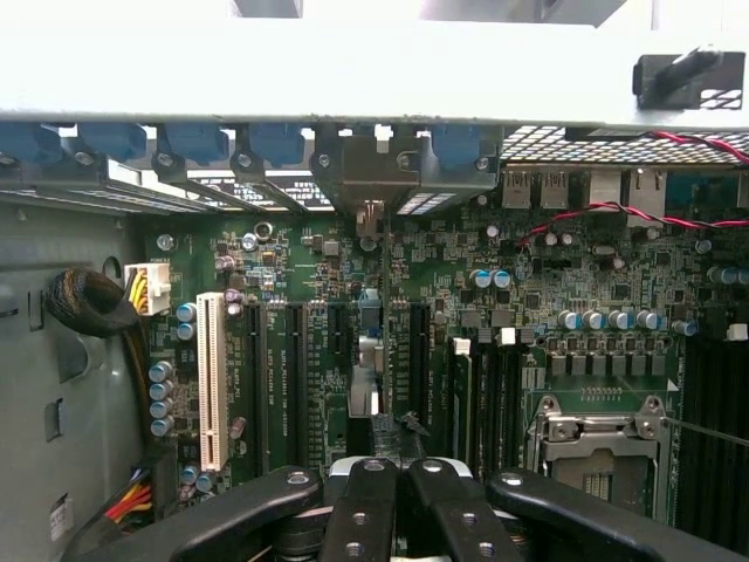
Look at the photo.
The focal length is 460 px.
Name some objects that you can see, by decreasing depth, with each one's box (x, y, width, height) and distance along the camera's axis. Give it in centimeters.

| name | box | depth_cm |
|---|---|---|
| green motherboard | [144, 192, 599, 330] | 23.5 |
| black memory slot | [286, 303, 23, 163] | 23.3 |
| black memory slot | [485, 345, 17, 130] | 23.3 |
| blue capacitor | [180, 465, 20, 21] | 22.9 |
| black memory slot | [408, 303, 23, 124] | 22.8 |
| black memory slot | [241, 302, 26, 175] | 22.6 |
| blue capacitor | [151, 416, 23, 21] | 22.6 |
| blue capacitor | [150, 398, 23, 21] | 22.5 |
| blue capacitor | [149, 361, 24, 22] | 22.5 |
| blue capacitor | [493, 269, 18, 20] | 22.5 |
| white PCI slot | [197, 293, 31, 178] | 22.2 |
| white power connector | [124, 262, 47, 54] | 21.2 |
| black cable bundle | [44, 268, 95, 70] | 17.0 |
| blue plastic clip | [431, 125, 49, 44] | 10.8 |
| blue plastic clip | [78, 123, 68, 39] | 10.8 |
| blue plastic clip | [248, 123, 56, 44] | 10.7 |
| blue plastic clip | [164, 124, 64, 41] | 10.6 |
| blue plastic clip | [0, 122, 62, 42] | 10.6 |

